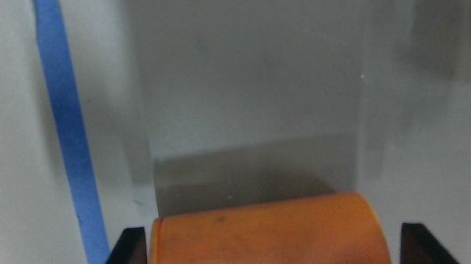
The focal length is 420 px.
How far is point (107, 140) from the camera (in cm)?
15.5
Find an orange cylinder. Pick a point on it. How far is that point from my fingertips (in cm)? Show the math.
Where the fingertips would meet: pixel (269, 234), depth ≈ 16.0 cm
Orange cylinder: pixel (311, 247), depth ≈ 14.0 cm
Ahead = object depth - fingertip depth = 14.0 - 16.0 = -2.0 cm
Right of the fingertips ≈ 1.3 cm
Down from the fingertips ≈ -0.3 cm
Distance = √(ahead² + right² + down²) = √((-2.0)² + 1.3² + (-0.3)²) = 2.4 cm
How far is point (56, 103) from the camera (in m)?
0.147
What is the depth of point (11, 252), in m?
0.168
